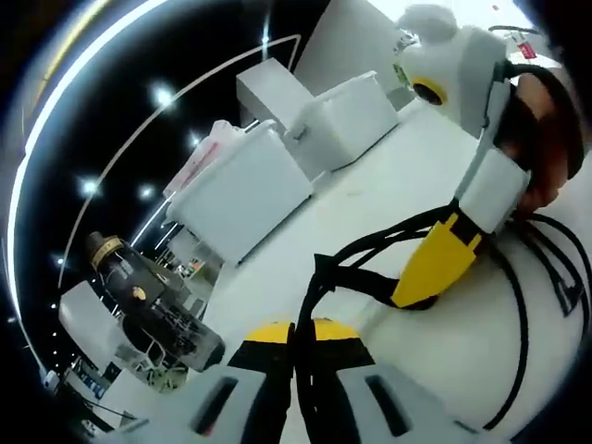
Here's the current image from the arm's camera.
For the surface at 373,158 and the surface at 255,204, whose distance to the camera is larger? surface at 255,204
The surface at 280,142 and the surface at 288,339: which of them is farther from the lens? surface at 280,142
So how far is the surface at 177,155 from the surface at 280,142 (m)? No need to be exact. 4.07
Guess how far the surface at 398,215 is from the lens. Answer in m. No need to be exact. 0.21
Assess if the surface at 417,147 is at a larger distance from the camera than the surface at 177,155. nope
